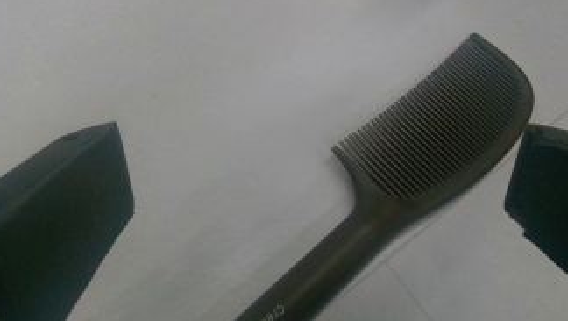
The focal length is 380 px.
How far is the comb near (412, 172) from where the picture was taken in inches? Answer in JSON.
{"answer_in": 6.5}
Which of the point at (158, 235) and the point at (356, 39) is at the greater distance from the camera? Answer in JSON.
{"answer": "point at (356, 39)"}
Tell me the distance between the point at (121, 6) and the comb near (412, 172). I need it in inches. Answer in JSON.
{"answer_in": 6.2}
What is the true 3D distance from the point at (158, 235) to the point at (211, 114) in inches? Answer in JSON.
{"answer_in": 2.3}
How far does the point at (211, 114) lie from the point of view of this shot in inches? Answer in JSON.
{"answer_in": 6.8}
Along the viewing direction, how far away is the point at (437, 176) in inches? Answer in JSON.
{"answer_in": 6.4}
